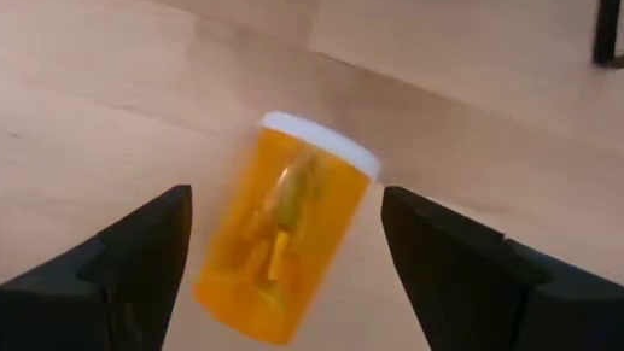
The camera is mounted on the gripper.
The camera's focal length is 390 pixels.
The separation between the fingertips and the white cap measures 5.2 cm.
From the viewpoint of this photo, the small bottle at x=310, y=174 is 13.4 cm away.
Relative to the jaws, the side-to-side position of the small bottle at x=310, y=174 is 0.8 cm right.
